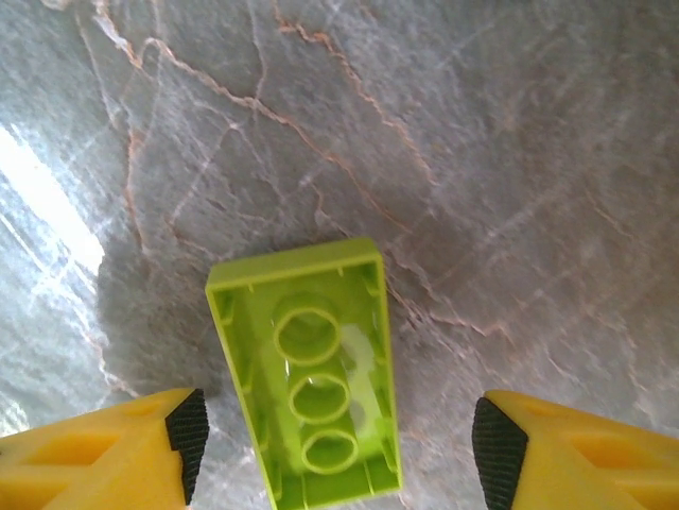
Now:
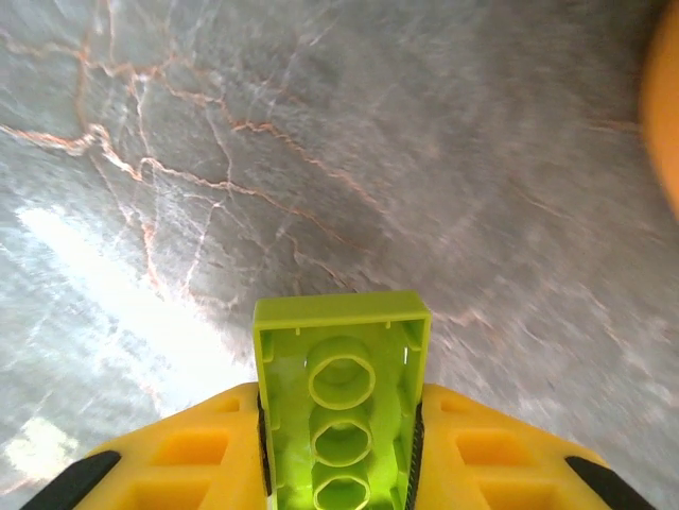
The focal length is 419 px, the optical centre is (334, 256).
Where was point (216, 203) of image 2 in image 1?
[234, 124]
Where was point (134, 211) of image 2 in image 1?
[121, 109]
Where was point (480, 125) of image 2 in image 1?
[571, 104]
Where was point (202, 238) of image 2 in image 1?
[205, 165]
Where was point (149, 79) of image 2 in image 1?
out of view
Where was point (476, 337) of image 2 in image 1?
[495, 352]
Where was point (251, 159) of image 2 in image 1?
[292, 77]
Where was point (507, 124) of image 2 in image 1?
[601, 111]
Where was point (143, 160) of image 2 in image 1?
[149, 41]
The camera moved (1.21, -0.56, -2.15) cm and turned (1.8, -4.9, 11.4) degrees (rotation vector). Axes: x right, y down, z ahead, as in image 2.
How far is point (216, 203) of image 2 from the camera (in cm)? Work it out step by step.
Match in image 1: (234, 124)
Lens distortion: small
With the camera's turn undone = (234, 124) rotated by (-1.8, 4.9, -11.4) degrees = (250, 159)
Shift in y = 159 - 203 = -44 px
Pixels from centre = 159 - 256 = -97 px
Depth = (focal length * move down - pixels from centre * move ahead) / shift = (419 * (-0.56) - (-97) * (-2.15)) / (-44) = (-234.64 - 208.55) / (-44) = -443.19 / (-44) = 10.1 cm
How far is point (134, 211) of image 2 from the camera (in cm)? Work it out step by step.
Match in image 1: (121, 109)
Lens distortion: small
With the camera's turn undone = (121, 109) rotated by (-1.8, 4.9, -11.4) degrees = (144, 168)
Shift in y = 168 - 211 = -43 px
Pixels from centre = 168 - 256 = -88 px
Depth = (focal length * move down - pixels from centre * move ahead) / shift = (419 * (-0.56) - (-88) * (-2.15)) / (-43) = (-234.64 - 189.2) / (-43) = -423.84 / (-43) = 9.9 cm
